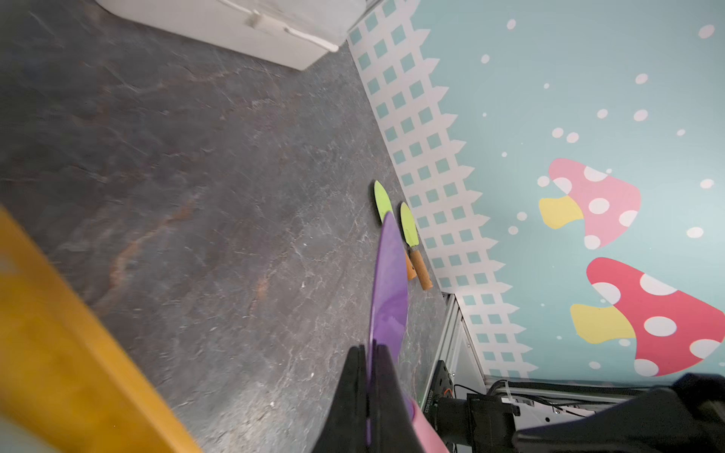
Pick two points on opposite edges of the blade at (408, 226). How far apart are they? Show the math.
Actual size ~ 9.7 cm
Opposite edges: (403, 203), (413, 246)
Apparent size = sqrt((413 - 403)**2 + (246 - 203)**2) = 44 px
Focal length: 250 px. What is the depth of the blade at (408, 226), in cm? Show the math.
Depth = focal length * actual size / apparent size = 250 * 9.7 / 44 = 55.1 cm
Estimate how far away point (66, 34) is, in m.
0.189
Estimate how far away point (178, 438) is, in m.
0.134
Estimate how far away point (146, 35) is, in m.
0.233
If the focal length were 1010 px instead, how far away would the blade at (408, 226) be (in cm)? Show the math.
Depth = focal length * actual size / apparent size = 1010 * 9.7 / 44 = 222.7 cm
